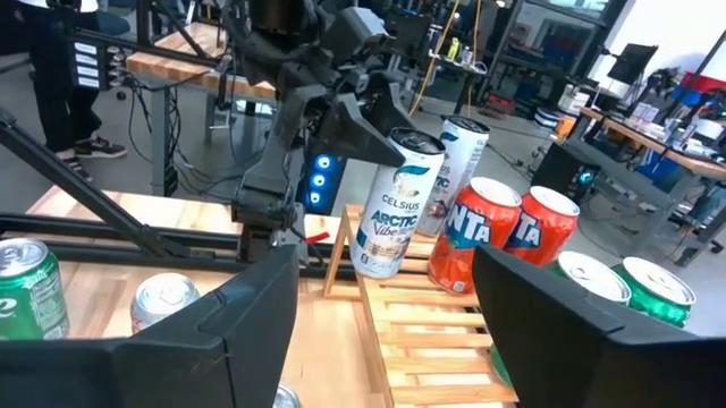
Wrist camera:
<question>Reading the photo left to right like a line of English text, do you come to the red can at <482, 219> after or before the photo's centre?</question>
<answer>After.</answer>
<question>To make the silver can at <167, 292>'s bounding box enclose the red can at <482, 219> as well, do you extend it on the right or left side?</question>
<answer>Right.</answer>
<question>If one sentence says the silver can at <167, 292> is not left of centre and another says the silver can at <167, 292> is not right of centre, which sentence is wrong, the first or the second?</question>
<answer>The first.</answer>
